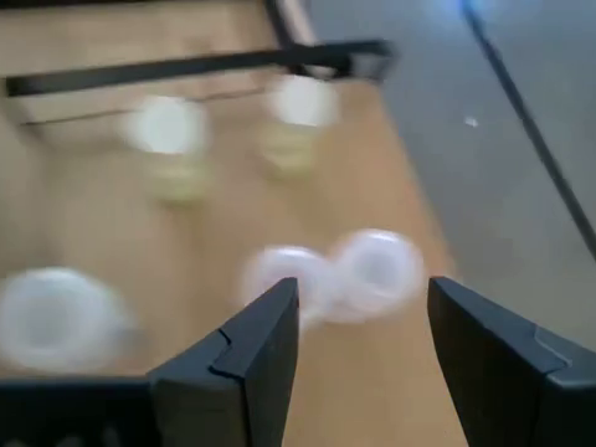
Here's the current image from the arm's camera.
[request] Would you say the spot at (130, 44) or the spot at (560, 32) is farther from the camera?
[reply] The spot at (560, 32)
[request] How far does the spot at (523, 88) lie from the point of view of this shot?
[reply] Roughly 174.0 centimetres
[request] Say the depth of the spot at (396, 328).
[reply] Roughly 21.4 centimetres
[request] Which object has the greater depth, the spot at (68, 102) or the spot at (10, 148)?
[reply] The spot at (10, 148)
